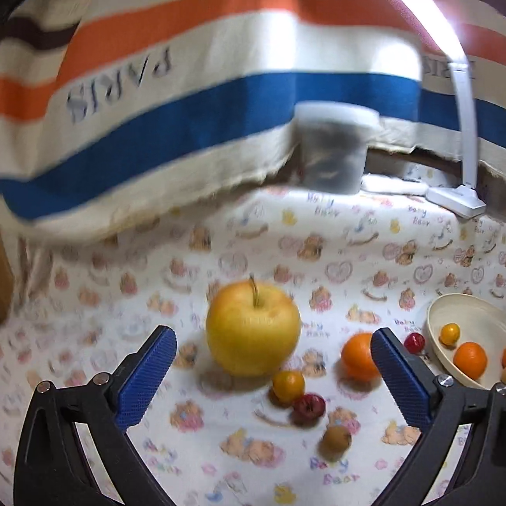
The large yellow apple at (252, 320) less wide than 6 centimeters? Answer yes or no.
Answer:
No.
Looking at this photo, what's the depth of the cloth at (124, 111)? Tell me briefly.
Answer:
Approximately 17.1 centimeters.
